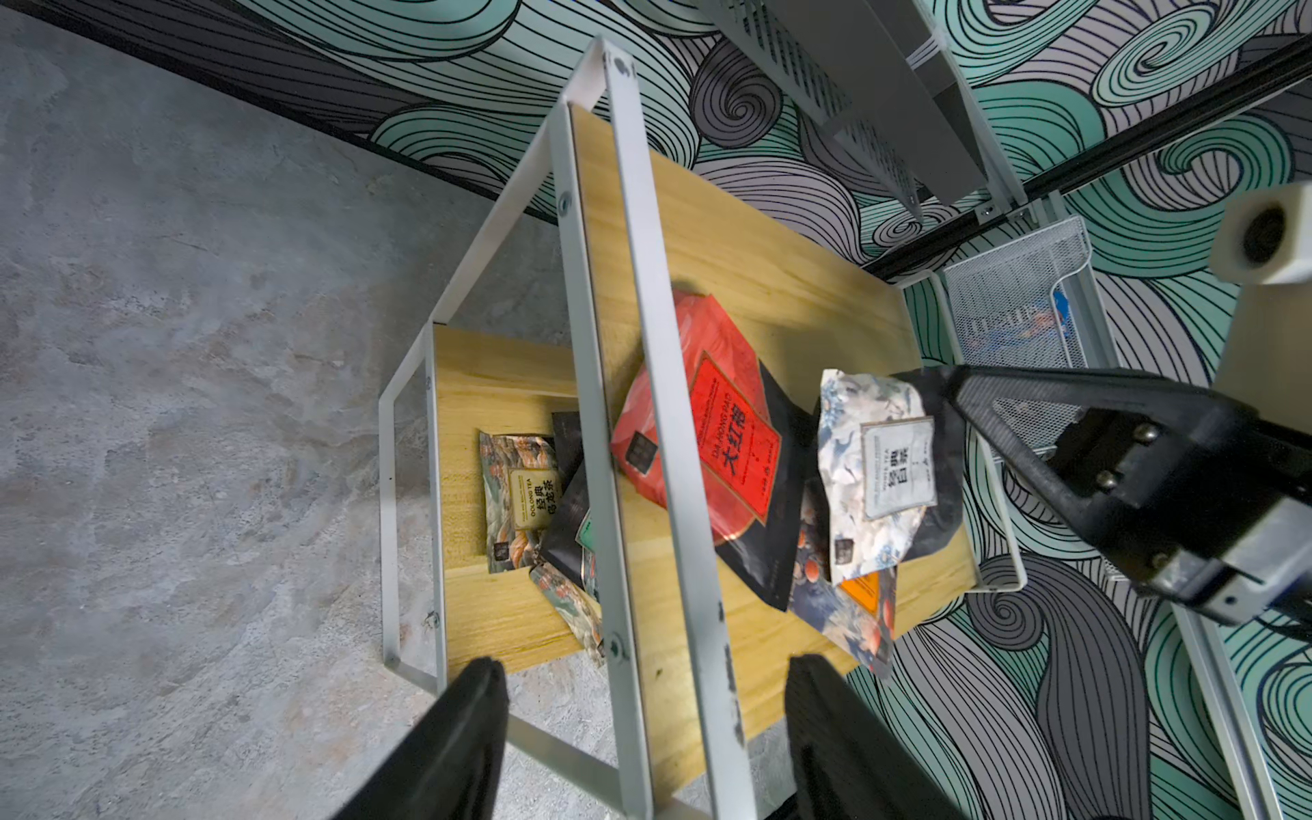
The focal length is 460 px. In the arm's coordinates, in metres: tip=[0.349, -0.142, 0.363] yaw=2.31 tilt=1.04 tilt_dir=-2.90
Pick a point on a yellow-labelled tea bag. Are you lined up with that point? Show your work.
Yellow-labelled tea bag: at (531, 497)
Spot straight below the gripper: (352, 638)
Gap right in the picture ≈ 0.057 m
Gap up in the picture ≈ 0.078 m
Picture right, in the arm's axes = (cos(yaw), sin(yaw)) = (cos(2.31), sin(2.31)) = (-0.674, 0.739)
Picture up, in the arm's axes = (-sin(yaw), cos(yaw)) = (-0.739, -0.674)
Move = gap right × picture right + gap up × picture up = 0.057 × (-0.674, 0.739) + 0.078 × (-0.739, -0.674) = (-0.096, -0.010) m
Goal = tip + move = (0.349, -0.142) + (-0.096, -0.010) = (0.253, -0.152) m
Length of the move = √((-0.096)² + (-0.010)²) = 0.097 m
Lined up (within 0.02 m)? 0.097 ≥ 0.02, so no
